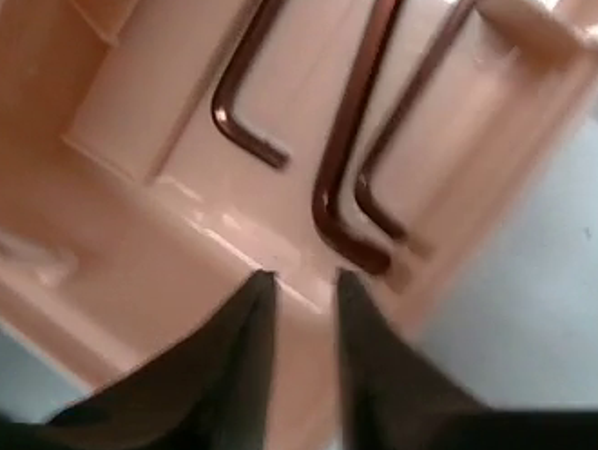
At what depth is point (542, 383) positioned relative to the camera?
293mm

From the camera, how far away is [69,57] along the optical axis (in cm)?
30.5

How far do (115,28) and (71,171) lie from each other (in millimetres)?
63

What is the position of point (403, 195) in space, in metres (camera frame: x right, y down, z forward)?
(0.043, -0.012, 0.289)

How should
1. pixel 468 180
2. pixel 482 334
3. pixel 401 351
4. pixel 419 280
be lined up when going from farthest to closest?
1. pixel 482 334
2. pixel 468 180
3. pixel 419 280
4. pixel 401 351

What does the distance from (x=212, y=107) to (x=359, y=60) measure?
0.065 m

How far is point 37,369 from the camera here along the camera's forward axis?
35.4cm

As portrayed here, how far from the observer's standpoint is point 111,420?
75 millimetres

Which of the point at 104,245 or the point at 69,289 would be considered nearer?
the point at 69,289

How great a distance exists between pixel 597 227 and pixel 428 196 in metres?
0.068

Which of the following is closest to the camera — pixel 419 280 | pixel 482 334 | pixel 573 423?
pixel 573 423

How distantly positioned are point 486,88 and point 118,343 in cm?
16.5

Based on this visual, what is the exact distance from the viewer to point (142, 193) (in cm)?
31.5

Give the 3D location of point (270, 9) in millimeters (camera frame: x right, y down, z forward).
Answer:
(-11, -86, 284)

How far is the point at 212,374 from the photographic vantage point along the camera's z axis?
9.1 cm

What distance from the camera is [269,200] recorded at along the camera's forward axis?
0.996 feet

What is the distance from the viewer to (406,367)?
0.307ft

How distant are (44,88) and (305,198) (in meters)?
0.121

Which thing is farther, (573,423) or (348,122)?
(348,122)

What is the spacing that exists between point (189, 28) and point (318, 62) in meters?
0.056

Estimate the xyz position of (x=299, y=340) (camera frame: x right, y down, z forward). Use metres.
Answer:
(0.001, 0.047, 0.291)

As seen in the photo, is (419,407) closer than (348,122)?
Yes

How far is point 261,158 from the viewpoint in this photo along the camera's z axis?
0.299 metres
